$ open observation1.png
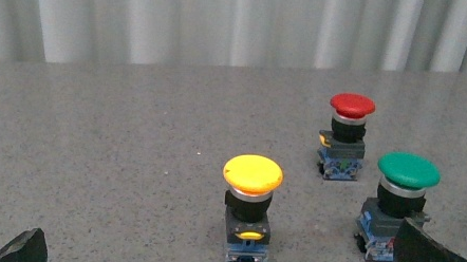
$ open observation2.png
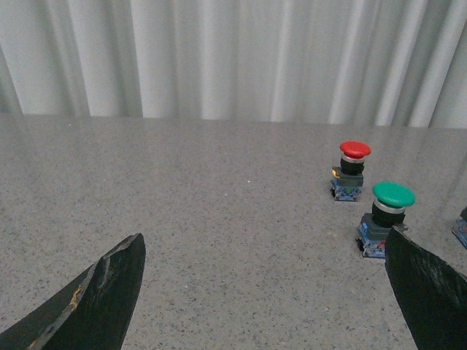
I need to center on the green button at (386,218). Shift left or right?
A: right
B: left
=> A: right
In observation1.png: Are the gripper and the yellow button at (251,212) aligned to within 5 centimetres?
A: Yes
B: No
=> B: No
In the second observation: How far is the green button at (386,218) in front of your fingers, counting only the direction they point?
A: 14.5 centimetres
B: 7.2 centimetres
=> A: 14.5 centimetres
